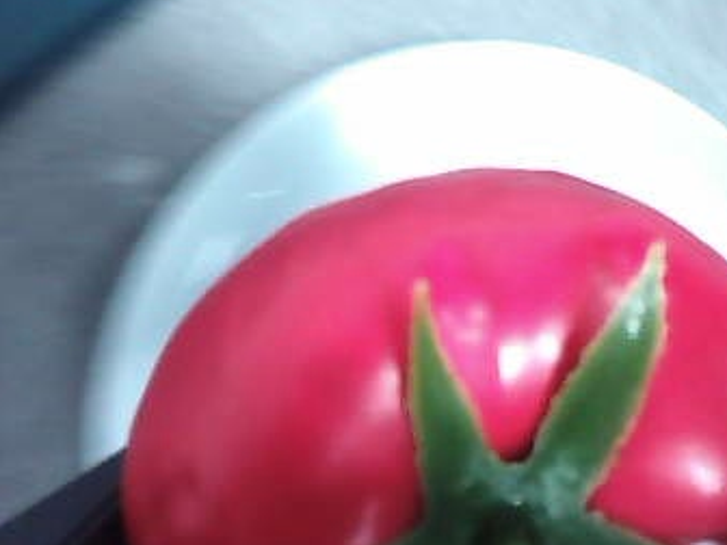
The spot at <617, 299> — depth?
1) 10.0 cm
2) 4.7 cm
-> 1
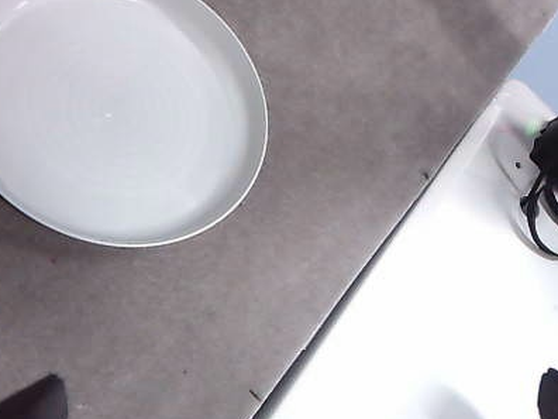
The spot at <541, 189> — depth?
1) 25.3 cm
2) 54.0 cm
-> 2
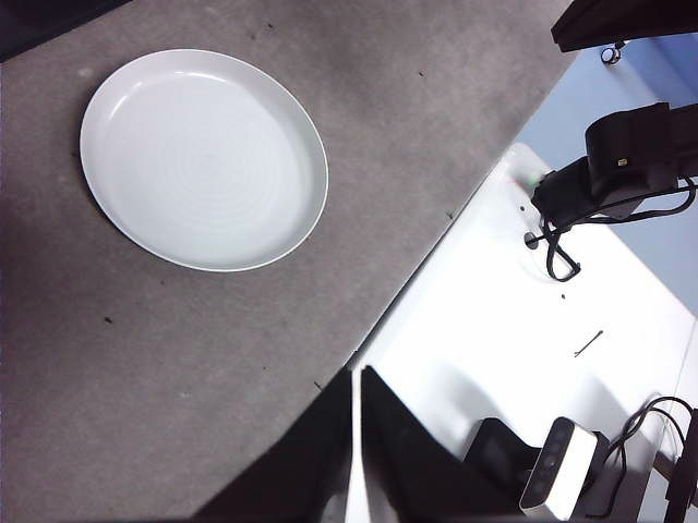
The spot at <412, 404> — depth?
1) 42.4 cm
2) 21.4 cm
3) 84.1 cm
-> 1
